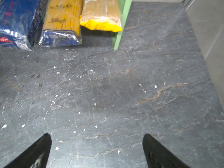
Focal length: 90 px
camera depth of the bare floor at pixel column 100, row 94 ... 285 mm
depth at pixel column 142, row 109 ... 290 mm
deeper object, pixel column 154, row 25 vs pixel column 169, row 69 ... pixel column 154, row 25
